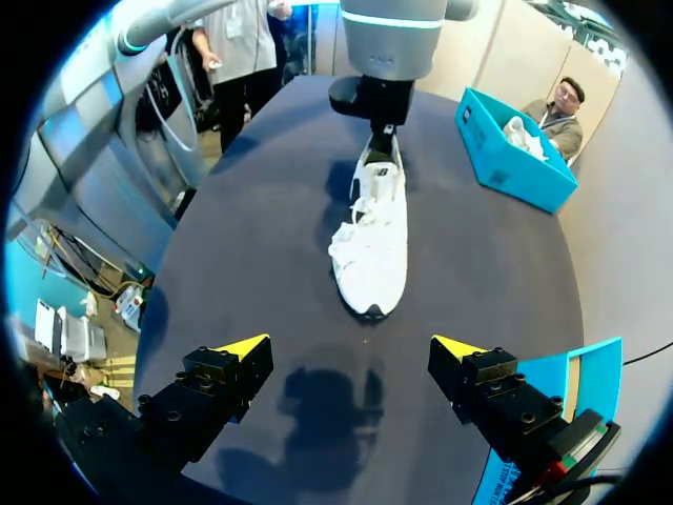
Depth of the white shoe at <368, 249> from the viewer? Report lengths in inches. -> 11.1 in
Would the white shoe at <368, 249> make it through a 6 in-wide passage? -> yep
